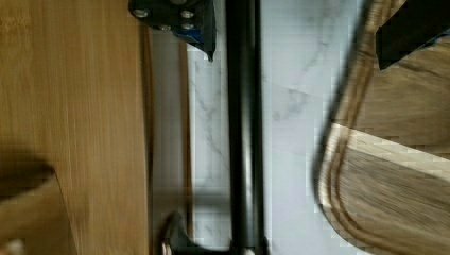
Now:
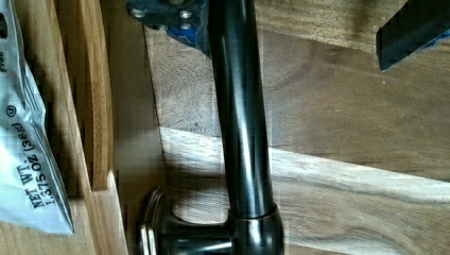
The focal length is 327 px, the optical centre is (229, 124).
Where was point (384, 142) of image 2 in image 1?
out of view
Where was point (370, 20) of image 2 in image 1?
out of view
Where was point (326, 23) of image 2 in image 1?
out of view
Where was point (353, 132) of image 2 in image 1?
out of view
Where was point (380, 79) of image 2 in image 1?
out of view
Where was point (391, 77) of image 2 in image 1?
out of view
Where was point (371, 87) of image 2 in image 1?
out of view
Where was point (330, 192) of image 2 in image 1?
out of view
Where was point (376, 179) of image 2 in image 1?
out of view
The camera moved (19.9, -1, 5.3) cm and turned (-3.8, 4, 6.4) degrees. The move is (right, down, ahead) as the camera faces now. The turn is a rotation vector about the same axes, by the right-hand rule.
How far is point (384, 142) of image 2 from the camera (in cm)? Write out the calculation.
Same point in image 1: out of view, so can't triangulate
Estimated depth ~ 22.2 cm
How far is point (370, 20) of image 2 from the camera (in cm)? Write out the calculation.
Same point in image 1: out of view, so can't triangulate
Estimated depth ~ 21.2 cm
